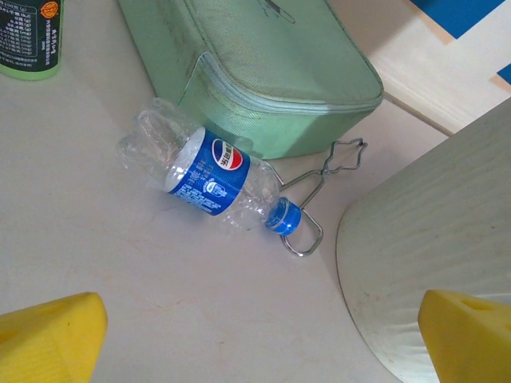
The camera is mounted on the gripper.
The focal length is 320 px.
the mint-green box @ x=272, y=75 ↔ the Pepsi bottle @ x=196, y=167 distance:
9.8 centimetres.
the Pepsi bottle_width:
5.2 centimetres.
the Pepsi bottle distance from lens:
21.5 centimetres.
